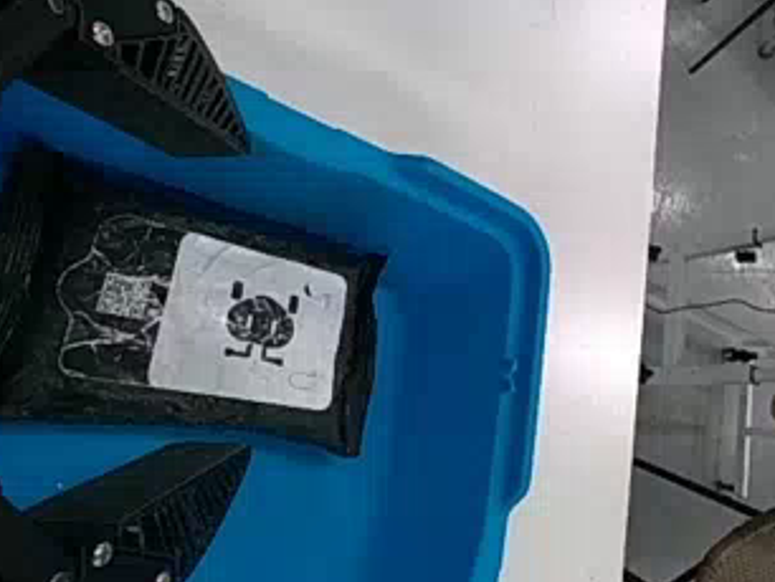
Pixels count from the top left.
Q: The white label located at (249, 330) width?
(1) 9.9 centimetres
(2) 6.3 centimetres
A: 2
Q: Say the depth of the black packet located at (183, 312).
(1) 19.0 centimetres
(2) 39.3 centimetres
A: 1
